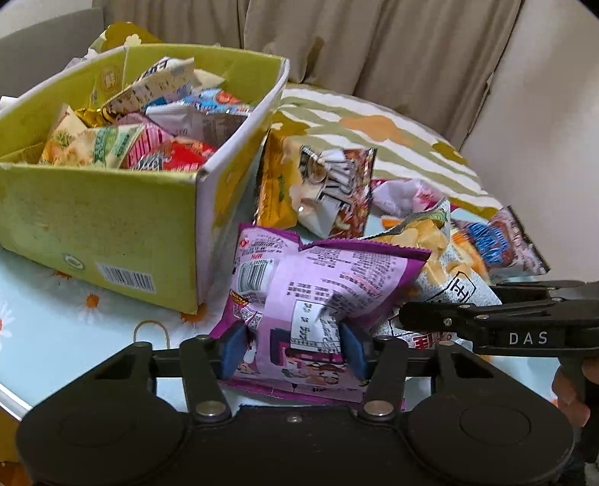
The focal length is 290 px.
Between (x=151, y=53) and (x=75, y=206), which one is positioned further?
(x=151, y=53)

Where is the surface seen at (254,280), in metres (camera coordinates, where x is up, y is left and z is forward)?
(-0.019, 0.023, 0.142)

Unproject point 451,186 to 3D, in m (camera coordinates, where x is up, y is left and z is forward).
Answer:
(0.194, -0.504, 0.837)

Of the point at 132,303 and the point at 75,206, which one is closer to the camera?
the point at 75,206

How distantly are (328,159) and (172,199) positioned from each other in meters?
0.171

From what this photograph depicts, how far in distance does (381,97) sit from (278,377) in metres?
1.477

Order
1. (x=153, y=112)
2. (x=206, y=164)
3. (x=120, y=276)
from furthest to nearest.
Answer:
1. (x=153, y=112)
2. (x=120, y=276)
3. (x=206, y=164)

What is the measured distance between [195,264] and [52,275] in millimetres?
164

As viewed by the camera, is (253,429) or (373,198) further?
(373,198)

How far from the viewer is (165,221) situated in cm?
12.4

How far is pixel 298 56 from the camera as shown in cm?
111.8

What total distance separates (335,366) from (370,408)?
71mm

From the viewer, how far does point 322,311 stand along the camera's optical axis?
0.127m

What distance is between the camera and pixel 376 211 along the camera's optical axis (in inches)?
12.85

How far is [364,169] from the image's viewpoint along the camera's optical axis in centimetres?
26.7

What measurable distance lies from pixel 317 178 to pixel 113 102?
245 mm

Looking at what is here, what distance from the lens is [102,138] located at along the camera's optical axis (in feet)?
0.572

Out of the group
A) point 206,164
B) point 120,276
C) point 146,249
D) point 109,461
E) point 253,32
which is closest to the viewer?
point 109,461

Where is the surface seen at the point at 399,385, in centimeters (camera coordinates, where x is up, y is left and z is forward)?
(-3.9, -2.8, 6.9)

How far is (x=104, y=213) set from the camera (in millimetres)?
122

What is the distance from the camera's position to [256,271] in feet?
0.476

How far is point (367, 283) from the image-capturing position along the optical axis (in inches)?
5.26

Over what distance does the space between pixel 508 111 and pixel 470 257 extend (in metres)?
1.237
